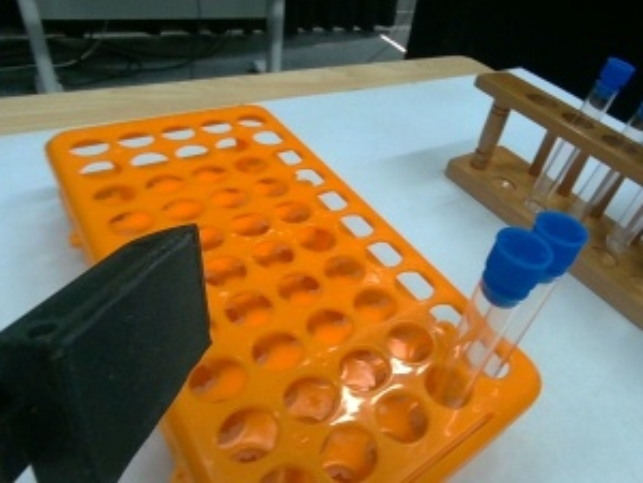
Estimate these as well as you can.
### If the two vertical halves of the frame changed places, would the part of the wooden rack located at (629, 275) be found to the right of the centre line?
no

### For someone being photographed and looking back at this camera, is the blue cap located at (521, 256) on their left or right?
left

